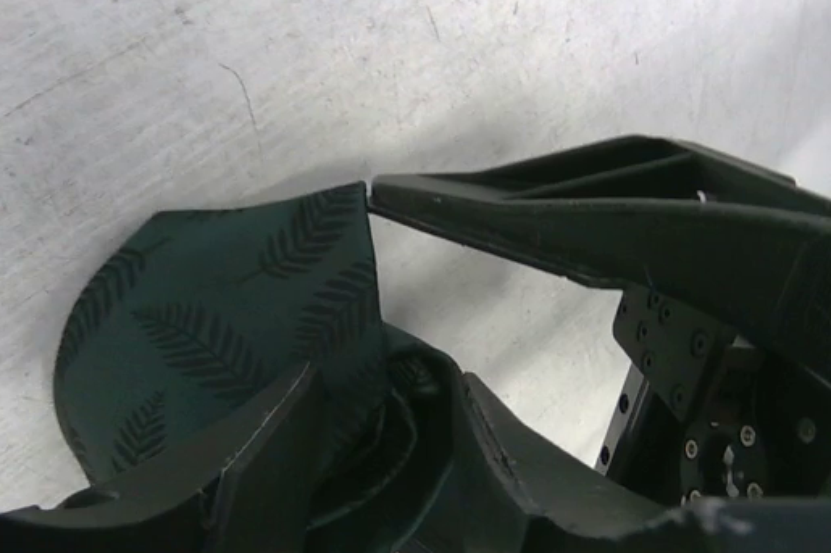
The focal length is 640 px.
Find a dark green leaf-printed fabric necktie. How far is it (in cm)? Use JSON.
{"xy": [213, 299], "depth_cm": 16.4}
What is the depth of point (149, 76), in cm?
16.2
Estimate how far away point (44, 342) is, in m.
0.169
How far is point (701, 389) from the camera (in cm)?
15.2
